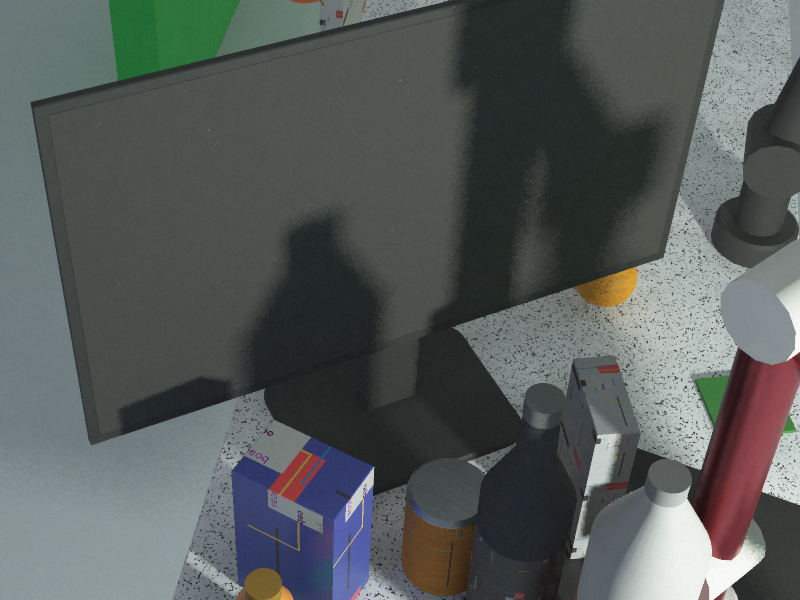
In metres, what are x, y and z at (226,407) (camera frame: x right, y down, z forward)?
(-0.304, 0.188, 2.535)

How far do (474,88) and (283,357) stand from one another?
0.987 feet

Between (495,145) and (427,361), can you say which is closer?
(495,145)

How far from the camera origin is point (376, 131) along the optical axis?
115.7cm

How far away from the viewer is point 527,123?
4.036 feet

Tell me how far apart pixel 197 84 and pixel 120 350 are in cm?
26.0

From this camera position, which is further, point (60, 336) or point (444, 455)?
point (60, 336)

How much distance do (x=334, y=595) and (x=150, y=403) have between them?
22.9 cm

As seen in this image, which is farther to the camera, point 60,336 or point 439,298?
point 60,336

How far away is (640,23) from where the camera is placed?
1211mm

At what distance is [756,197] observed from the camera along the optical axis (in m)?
1.555

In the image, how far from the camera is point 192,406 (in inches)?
50.43

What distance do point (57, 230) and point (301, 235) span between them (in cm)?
21.1

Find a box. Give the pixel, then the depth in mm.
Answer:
(303,515), 1154 mm

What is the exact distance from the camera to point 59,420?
8.196ft

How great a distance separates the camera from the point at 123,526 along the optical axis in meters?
2.348

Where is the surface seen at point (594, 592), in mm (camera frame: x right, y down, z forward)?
(142, 214, 1059)

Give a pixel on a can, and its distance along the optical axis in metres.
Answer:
(440, 525), 1.208 metres

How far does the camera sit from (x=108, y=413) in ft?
4.058
